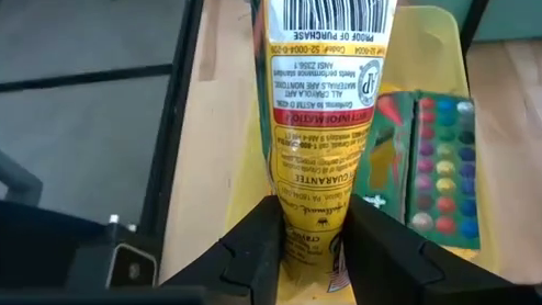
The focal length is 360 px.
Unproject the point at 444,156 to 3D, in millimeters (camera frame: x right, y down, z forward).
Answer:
(74, 2, 149)

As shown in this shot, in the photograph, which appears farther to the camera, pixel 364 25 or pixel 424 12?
pixel 424 12

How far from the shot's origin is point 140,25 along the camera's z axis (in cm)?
163.6

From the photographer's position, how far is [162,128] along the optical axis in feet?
0.992

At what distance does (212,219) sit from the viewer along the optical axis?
25.2 centimetres

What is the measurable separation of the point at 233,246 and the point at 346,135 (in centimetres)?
3.5

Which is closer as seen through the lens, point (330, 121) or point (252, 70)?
point (330, 121)

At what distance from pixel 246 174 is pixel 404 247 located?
0.149 metres

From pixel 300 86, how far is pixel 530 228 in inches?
8.47

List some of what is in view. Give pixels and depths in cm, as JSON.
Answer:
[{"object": "yellow-green packet", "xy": [326, 102], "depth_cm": 7.7}, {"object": "barcode", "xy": [334, 9], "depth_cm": 7.0}]

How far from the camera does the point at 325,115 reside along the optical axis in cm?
7.9

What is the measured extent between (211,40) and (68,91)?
138.1 centimetres

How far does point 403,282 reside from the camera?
6.5cm

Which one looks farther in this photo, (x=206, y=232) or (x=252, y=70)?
(x=252, y=70)

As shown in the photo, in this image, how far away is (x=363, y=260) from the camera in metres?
0.085

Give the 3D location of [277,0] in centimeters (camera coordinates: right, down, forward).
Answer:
(0.1, -3.0, 7.2)

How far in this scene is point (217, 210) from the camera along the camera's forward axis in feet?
0.838

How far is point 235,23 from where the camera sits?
35.5 centimetres
